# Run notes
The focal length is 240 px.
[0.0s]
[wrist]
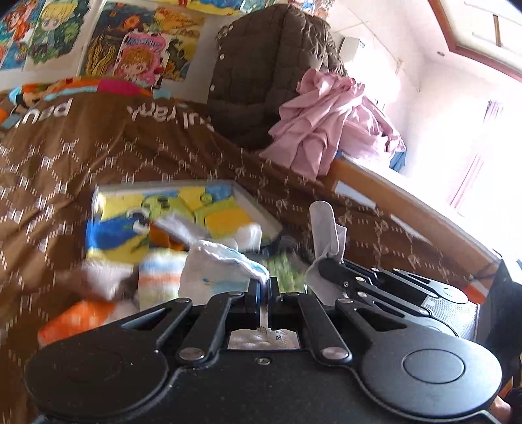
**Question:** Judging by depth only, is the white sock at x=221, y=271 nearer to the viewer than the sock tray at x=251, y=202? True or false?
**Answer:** true

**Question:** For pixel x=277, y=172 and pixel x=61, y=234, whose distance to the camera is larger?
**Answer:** pixel x=277, y=172

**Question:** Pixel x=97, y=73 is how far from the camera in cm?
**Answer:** 72.6 centimeters

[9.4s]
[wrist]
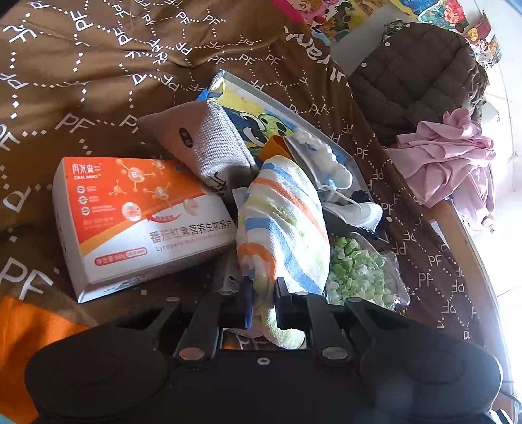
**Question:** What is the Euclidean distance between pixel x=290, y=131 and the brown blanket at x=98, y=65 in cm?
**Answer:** 36.8 centimeters

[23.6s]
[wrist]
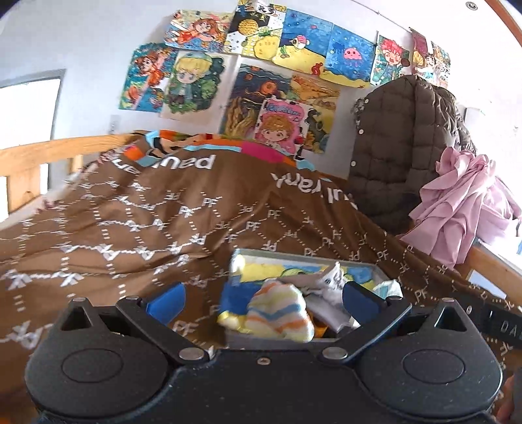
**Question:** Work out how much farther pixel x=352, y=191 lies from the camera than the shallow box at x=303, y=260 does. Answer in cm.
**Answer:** 34.9 centimeters

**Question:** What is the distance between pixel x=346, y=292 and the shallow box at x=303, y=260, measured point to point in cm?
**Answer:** 43.2 centimeters

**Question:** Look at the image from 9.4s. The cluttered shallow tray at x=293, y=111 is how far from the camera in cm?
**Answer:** 48.8 centimeters

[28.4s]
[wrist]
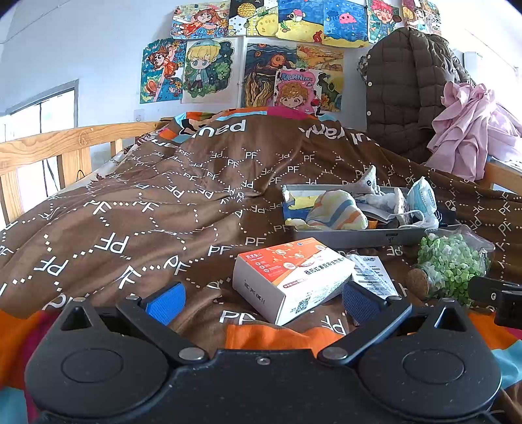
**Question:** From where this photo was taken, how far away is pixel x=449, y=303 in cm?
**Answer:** 7.0 centimeters

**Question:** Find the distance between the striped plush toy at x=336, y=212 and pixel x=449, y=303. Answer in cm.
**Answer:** 34.3 centimeters

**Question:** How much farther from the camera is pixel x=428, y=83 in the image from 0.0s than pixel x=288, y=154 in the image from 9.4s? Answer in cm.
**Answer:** 180.8 centimeters

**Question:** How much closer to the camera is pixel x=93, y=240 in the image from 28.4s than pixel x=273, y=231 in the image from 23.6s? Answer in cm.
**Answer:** 40.0 centimeters

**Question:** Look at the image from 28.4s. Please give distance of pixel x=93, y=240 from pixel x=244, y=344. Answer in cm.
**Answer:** 19.2 centimeters

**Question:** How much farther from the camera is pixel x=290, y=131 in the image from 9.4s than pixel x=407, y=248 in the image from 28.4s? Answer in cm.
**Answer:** 8.7 centimeters

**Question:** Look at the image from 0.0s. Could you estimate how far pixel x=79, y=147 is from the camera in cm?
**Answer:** 45.0 centimeters

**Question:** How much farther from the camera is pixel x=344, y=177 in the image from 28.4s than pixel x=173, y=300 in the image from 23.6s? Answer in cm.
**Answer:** 53.4 centimeters

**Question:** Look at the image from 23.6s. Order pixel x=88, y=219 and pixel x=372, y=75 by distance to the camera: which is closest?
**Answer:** pixel x=88, y=219

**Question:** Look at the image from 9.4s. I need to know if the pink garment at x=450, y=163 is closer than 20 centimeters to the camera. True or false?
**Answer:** false

